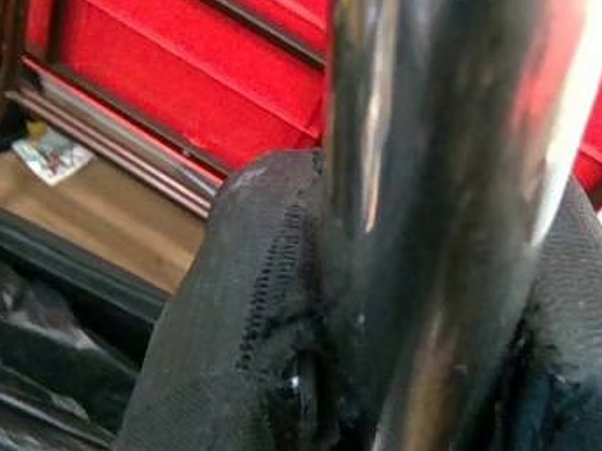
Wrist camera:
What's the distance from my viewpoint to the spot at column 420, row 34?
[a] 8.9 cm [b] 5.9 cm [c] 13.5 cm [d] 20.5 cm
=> b
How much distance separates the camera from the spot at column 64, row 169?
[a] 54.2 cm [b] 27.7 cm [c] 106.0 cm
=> c
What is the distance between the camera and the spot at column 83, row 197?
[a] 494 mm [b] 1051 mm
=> b
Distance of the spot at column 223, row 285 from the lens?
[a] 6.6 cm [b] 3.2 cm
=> a
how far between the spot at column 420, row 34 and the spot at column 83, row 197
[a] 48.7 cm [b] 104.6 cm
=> b
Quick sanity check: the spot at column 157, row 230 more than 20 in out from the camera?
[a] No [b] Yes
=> b
